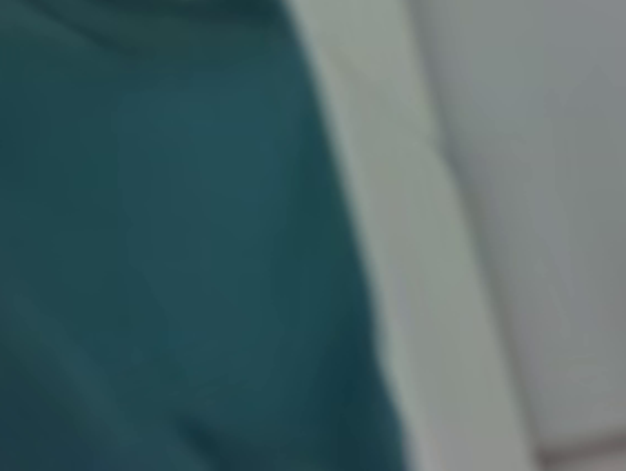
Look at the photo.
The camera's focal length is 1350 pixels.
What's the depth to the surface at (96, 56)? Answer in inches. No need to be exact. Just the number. 15
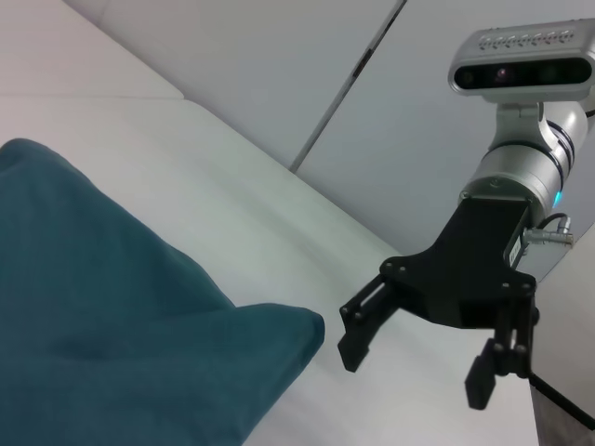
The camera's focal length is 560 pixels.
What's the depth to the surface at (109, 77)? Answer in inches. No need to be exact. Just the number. 28
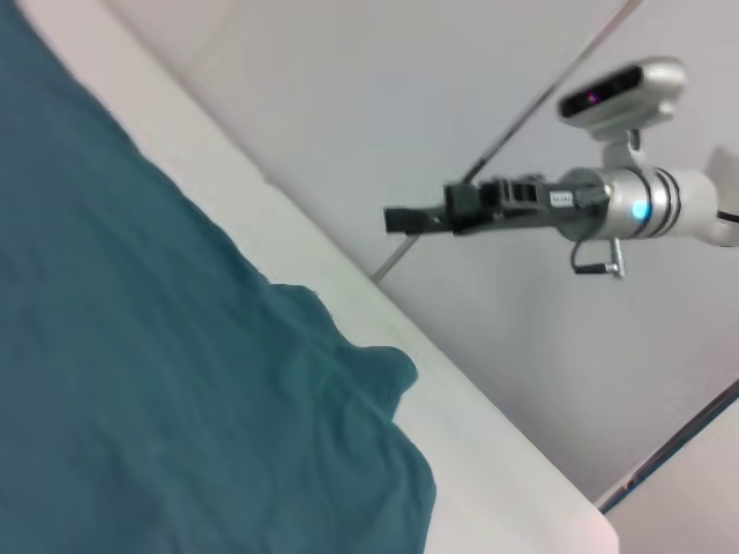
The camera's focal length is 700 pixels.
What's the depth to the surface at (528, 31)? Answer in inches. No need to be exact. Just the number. 31
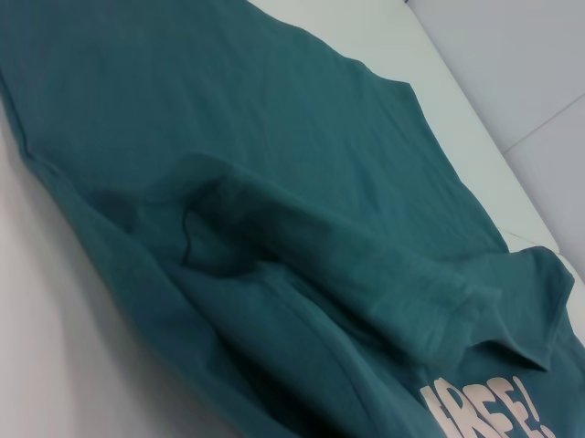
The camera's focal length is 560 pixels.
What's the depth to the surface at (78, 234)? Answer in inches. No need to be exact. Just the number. 9
